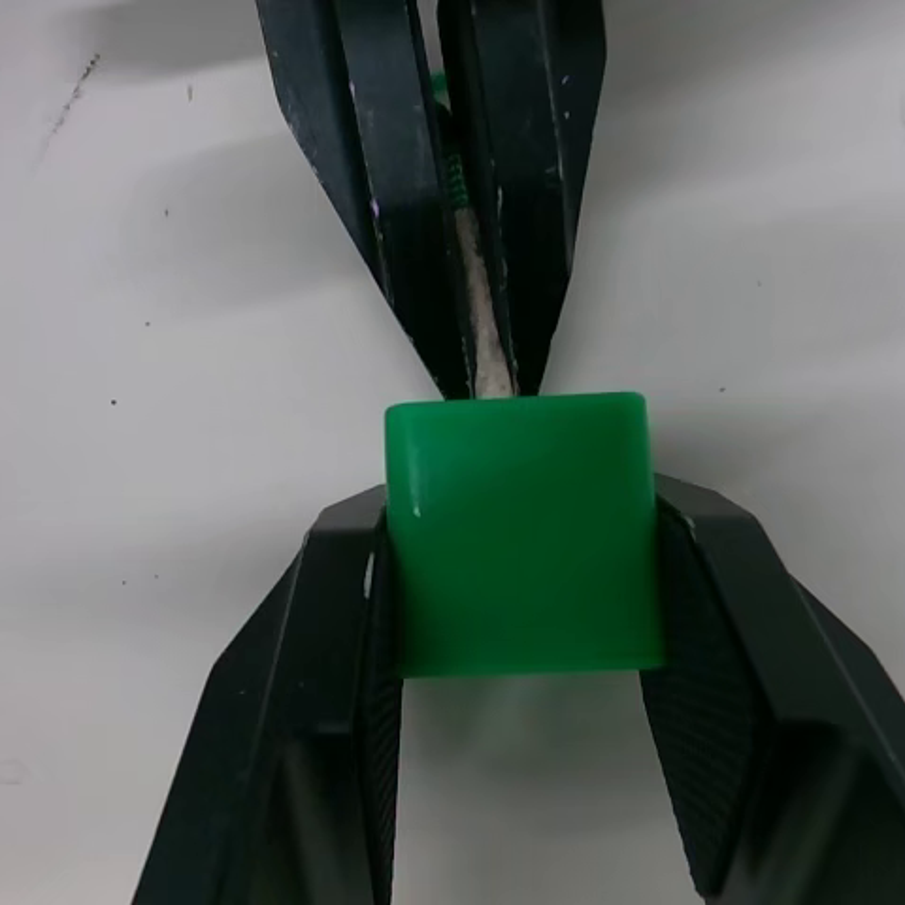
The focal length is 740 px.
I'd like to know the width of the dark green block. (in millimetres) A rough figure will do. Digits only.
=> 28
